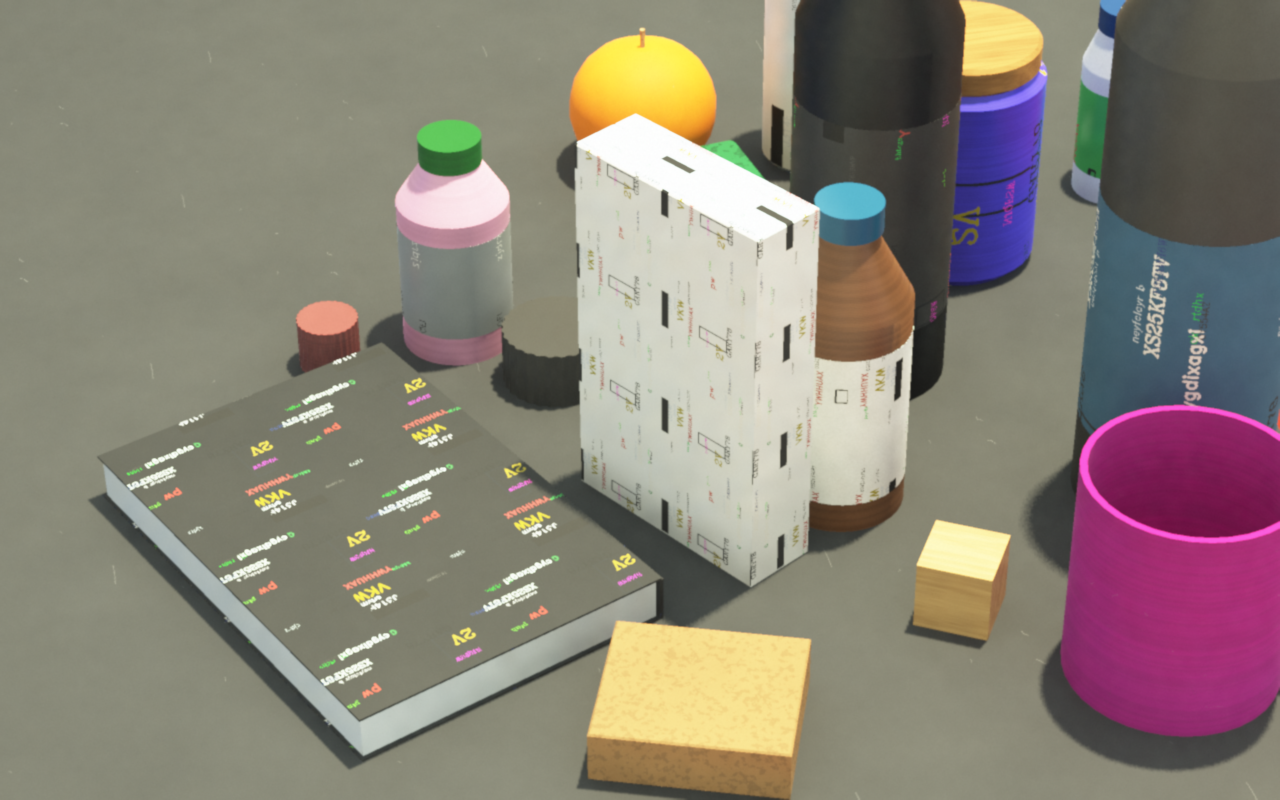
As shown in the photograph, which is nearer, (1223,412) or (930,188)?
(1223,412)

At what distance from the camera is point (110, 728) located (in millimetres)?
1194

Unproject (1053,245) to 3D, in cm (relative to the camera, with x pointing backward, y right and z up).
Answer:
(-149.0, 21.1, 7.9)

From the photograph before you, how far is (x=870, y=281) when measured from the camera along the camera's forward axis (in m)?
1.24

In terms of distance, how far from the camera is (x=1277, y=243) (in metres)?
1.21

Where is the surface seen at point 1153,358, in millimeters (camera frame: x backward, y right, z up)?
(-1239, 218, 18)

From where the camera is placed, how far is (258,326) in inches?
56.46

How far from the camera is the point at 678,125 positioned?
150.6cm

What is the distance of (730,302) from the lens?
119.3 cm

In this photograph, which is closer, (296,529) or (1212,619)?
(1212,619)

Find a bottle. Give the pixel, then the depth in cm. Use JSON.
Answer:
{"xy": [858, 365], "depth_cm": 124.6}

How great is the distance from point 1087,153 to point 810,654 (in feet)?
1.37

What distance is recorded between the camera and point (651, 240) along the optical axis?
1215 mm

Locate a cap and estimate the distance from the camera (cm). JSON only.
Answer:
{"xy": [542, 351], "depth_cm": 136.4}

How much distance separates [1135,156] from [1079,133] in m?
0.32

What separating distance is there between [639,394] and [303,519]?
0.512 feet

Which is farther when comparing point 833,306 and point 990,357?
point 990,357

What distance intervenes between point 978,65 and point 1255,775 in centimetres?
39.1

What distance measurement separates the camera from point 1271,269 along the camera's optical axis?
121.4 cm
